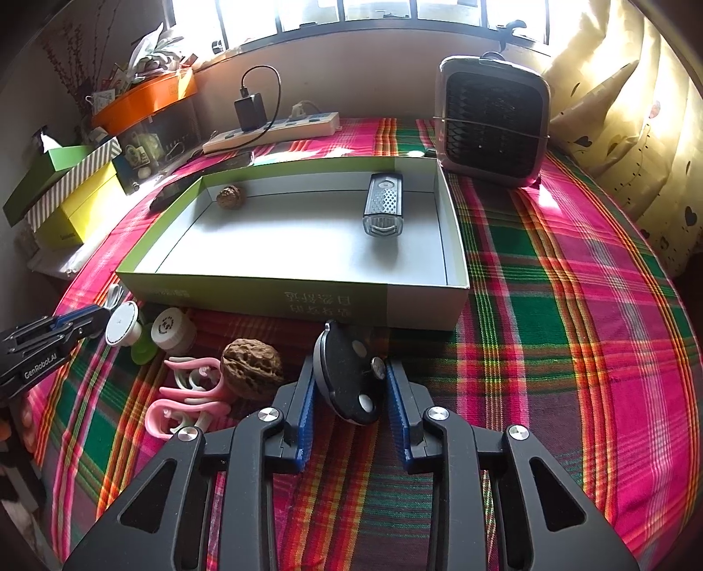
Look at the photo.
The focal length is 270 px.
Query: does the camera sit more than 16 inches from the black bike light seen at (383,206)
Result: no
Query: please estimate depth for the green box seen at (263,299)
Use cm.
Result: roughly 14.0 centimetres
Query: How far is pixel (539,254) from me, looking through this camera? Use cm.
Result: roughly 17.0 centimetres
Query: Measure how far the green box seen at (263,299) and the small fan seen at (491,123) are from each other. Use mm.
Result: roughly 247 millimetres
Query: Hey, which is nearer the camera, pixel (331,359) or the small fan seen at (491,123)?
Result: pixel (331,359)
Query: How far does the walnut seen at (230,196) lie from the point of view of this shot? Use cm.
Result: roughly 22.8 centimetres
